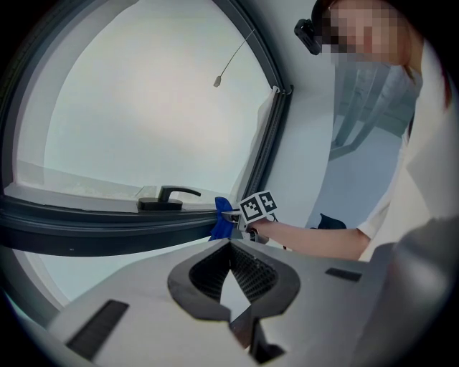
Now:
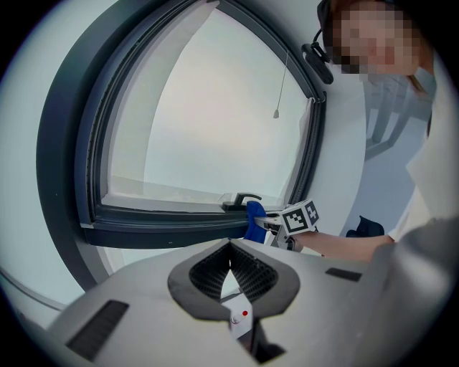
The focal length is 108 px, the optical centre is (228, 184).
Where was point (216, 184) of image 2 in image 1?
[131, 173]
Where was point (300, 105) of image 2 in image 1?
[263, 92]
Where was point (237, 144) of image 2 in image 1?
[163, 118]
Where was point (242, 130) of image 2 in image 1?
[173, 101]
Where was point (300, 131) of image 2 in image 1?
[259, 120]
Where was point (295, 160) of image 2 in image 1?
[250, 152]
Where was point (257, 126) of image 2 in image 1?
[197, 100]
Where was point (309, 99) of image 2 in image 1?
[273, 87]
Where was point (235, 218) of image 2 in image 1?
[156, 221]
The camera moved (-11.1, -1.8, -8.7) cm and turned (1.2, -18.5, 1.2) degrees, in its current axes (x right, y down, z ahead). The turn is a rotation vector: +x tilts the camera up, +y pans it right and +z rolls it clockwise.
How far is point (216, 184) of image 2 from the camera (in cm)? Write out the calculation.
In image 1: (131, 173)
Lens distortion: too large to triangulate
Estimated depth ~ 34.4 cm
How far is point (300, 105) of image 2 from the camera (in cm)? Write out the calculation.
In image 1: (263, 92)
Lens distortion: too large to triangulate
Estimated depth ~ 45.9 cm
